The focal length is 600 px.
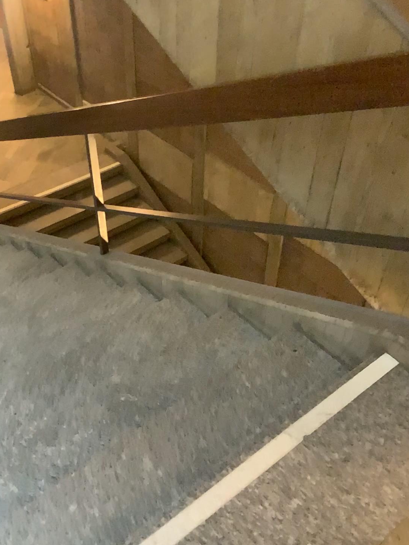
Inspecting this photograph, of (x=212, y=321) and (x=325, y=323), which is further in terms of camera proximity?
(x=212, y=321)

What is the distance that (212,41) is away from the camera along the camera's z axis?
207cm

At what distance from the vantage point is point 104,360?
2.30 meters

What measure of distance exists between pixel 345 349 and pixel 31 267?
7.79ft

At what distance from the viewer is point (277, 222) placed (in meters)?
2.20

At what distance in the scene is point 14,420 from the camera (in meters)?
2.08

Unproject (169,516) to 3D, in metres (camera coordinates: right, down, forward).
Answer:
(-0.08, 0.58, 1.42)

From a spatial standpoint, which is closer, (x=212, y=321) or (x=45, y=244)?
(x=212, y=321)

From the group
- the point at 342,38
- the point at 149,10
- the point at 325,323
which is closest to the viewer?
the point at 342,38

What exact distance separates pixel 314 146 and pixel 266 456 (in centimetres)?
99

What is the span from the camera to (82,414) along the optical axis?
78.9 inches

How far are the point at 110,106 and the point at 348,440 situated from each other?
1.60m

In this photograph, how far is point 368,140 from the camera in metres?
1.76

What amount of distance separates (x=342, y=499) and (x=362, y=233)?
2.70 feet

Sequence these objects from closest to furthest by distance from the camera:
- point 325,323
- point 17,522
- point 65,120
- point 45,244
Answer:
point 17,522 → point 325,323 → point 65,120 → point 45,244

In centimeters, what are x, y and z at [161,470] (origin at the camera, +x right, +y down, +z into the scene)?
(-12, 55, 164)

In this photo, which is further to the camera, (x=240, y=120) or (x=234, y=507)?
(x=240, y=120)

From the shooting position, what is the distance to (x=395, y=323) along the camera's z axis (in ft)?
5.91

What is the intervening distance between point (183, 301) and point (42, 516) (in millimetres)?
1219

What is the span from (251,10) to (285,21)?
0.47 ft

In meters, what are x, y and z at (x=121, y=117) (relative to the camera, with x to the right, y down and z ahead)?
(-0.33, -0.61, 2.37)

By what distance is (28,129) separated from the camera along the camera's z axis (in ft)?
9.69

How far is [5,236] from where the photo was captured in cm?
442
